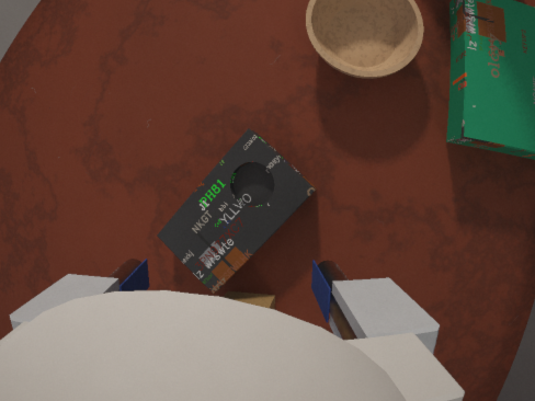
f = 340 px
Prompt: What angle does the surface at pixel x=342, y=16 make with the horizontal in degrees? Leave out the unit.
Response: 1

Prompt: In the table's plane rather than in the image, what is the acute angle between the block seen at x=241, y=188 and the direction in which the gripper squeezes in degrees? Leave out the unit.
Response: 47

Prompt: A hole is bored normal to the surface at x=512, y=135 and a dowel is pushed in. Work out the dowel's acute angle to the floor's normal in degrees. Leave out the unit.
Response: 0

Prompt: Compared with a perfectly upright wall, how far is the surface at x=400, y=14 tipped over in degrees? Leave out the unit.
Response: 28

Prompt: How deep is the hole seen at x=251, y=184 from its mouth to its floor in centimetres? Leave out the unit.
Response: 0.6

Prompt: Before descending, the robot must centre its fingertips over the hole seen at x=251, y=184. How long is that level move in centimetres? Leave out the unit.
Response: 3.8

